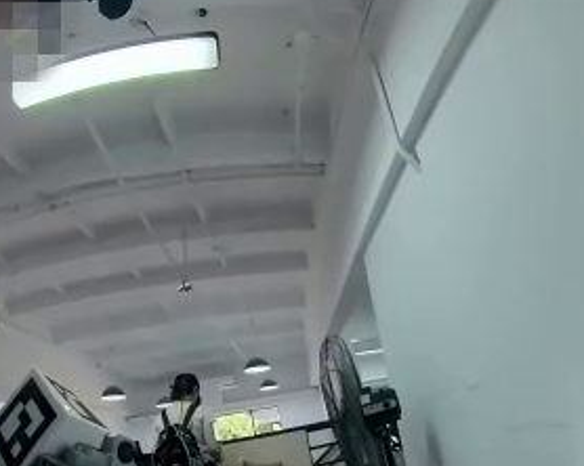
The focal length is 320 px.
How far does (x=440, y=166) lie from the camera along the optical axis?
3.800 feet

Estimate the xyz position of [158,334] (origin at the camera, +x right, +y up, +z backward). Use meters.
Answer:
(-2.241, -1.508, -5.197)

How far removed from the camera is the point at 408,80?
1.318m

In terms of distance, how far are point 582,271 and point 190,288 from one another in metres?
4.564

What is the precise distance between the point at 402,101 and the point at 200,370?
514.0 centimetres

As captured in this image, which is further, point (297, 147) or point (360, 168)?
point (297, 147)

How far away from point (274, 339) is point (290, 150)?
321.3 cm

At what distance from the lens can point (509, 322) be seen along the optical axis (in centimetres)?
71.1

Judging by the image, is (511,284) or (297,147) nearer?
(511,284)

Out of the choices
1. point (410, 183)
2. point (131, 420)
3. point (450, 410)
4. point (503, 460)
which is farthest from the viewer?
point (131, 420)

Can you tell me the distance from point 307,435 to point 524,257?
264.9 cm

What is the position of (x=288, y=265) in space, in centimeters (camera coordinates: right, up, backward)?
(-5.5, -48.0, -496.5)

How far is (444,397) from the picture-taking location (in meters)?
1.073

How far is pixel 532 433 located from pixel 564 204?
61.9 centimetres

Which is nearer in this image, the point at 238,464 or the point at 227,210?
the point at 238,464

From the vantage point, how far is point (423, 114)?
1253 mm

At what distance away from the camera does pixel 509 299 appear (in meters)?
0.722

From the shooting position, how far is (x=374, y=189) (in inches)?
70.25

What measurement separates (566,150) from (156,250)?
457.9 cm

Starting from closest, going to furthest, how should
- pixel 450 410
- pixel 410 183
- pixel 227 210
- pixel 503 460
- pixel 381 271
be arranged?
pixel 503 460
pixel 450 410
pixel 410 183
pixel 381 271
pixel 227 210

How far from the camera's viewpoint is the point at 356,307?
318.6 centimetres

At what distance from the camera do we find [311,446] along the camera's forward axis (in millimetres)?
2557

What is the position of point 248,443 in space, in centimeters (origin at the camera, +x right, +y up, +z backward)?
(-48.0, -171.4, -238.5)
